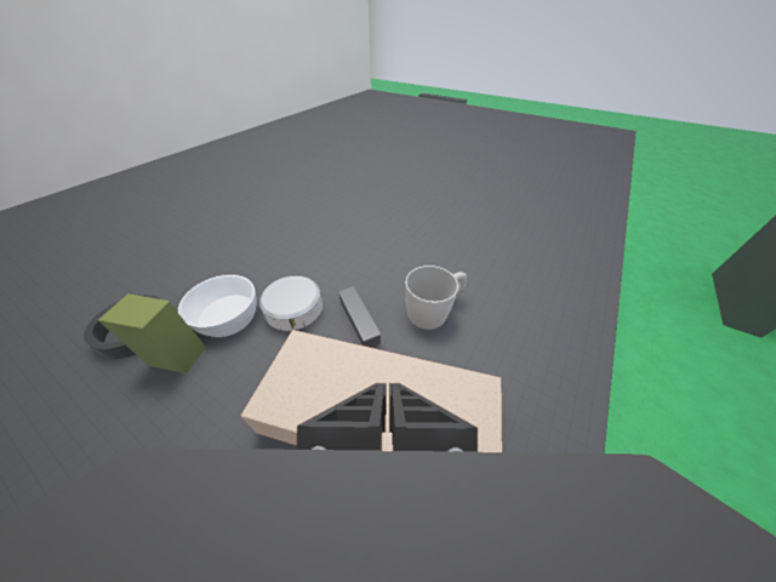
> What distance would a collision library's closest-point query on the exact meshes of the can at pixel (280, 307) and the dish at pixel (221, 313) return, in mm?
7
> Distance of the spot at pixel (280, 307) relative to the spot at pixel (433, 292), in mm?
226
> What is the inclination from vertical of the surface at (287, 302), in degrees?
90
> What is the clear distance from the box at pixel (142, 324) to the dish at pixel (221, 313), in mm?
7
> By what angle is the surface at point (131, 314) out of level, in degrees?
0
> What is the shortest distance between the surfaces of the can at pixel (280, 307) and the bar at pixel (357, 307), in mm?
27
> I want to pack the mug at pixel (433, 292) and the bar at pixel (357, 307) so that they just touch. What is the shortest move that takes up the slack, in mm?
53
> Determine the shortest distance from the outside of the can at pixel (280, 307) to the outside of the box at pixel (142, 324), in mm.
84
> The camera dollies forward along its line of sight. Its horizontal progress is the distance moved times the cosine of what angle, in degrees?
46
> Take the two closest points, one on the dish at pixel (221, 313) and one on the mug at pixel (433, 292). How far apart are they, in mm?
215
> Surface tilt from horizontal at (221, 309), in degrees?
0
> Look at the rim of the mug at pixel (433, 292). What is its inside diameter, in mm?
68
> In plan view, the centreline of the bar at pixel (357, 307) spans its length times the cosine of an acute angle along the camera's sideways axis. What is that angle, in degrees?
64
